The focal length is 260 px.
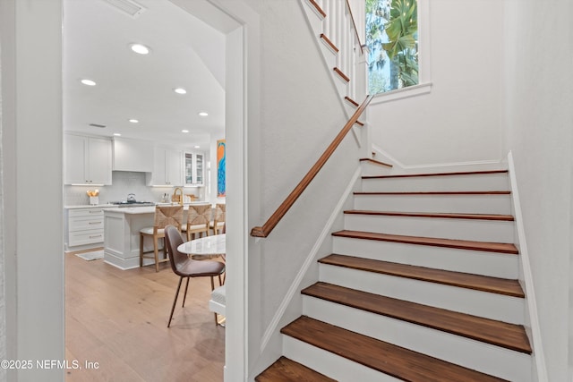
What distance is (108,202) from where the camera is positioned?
6785 mm

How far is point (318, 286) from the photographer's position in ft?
6.15

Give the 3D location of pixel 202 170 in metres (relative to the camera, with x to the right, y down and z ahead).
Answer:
(-2.81, -0.69, 8.81)

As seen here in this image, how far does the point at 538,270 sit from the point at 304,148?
135 cm

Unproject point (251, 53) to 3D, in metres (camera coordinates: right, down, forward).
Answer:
(-0.19, -0.74, 1.41)

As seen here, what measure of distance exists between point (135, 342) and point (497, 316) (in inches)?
97.9

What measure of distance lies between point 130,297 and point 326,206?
2.53 m

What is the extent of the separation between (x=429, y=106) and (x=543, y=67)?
2.53m

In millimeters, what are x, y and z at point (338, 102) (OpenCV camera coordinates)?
(463, -783, 2314)

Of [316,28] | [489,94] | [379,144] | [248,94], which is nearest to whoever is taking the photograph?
[248,94]

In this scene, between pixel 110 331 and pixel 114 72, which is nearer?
pixel 110 331

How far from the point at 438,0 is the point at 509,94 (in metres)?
1.97

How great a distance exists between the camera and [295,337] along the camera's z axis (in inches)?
61.3

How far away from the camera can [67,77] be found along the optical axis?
3.07 metres

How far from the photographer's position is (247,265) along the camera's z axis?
139 cm

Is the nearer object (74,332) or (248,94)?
(248,94)

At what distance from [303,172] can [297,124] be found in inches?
12.9

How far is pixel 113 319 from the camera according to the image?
2.48 metres

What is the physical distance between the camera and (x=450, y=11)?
3109 mm

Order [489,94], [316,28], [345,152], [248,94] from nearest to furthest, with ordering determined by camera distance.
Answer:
[248,94] < [316,28] < [345,152] < [489,94]

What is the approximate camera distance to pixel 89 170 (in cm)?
620

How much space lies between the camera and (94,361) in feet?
6.18
